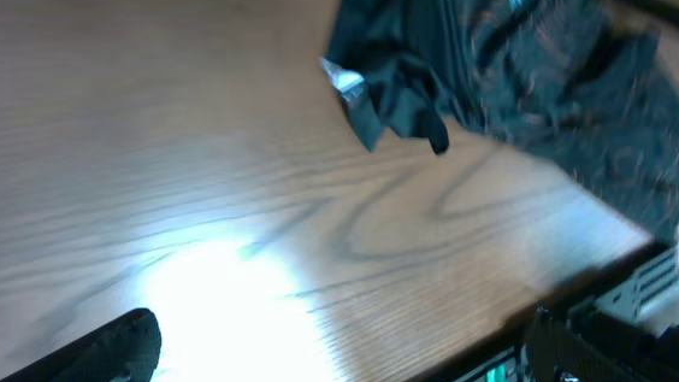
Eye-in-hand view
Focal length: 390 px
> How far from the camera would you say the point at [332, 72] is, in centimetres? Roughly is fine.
30
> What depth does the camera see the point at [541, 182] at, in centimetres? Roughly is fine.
41
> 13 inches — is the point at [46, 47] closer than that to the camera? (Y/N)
Y
